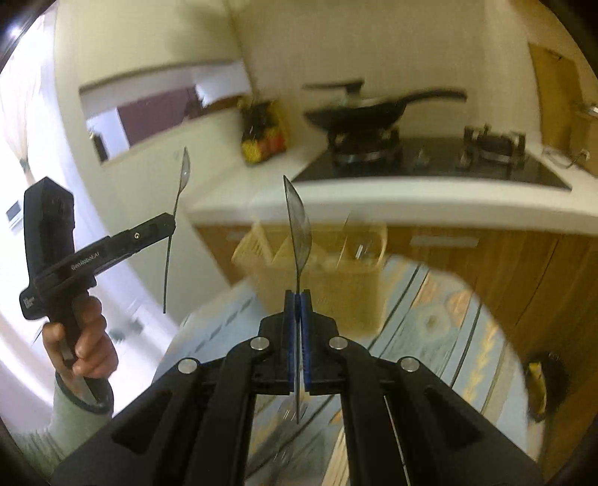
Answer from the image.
The camera depth at the spot at (446, 175) is 38.7 cm.
The camera depth at the spot at (281, 119) is 93.8 cm.
The camera depth at the spot at (181, 137) is 61.7 cm.
The camera depth at the spot at (379, 297) is 25.1 cm.
The camera depth at the spot at (146, 215) is 54.2 cm.
The camera depth at the spot at (320, 289) is 26.5 cm.
The spot at (398, 281) is at a depth of 36.5 cm.
